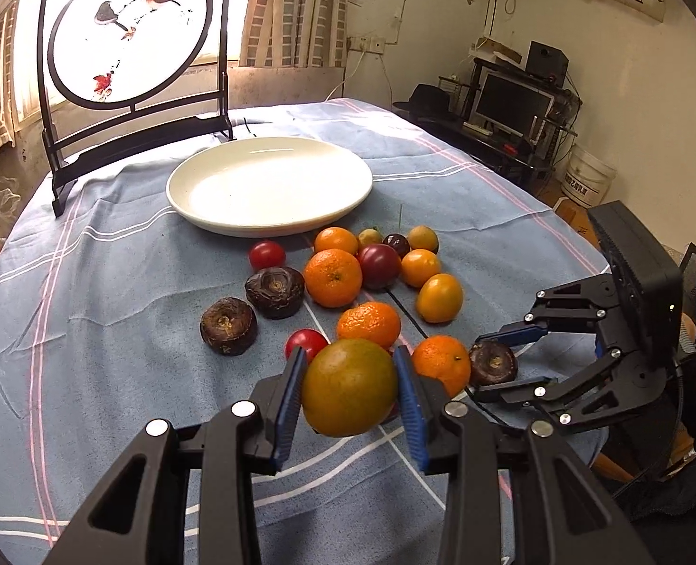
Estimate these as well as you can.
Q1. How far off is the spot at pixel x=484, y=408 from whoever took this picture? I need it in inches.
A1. 7.0 inches

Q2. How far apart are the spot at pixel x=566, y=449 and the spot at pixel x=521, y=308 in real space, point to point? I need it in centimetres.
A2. 23.8 centimetres

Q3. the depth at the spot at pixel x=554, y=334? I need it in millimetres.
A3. 234 millimetres

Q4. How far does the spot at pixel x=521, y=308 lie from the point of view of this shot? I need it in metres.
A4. 0.256 metres

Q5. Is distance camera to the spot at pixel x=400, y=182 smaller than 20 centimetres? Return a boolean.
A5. false

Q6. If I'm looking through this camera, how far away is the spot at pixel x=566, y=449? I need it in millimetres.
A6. 50 millimetres

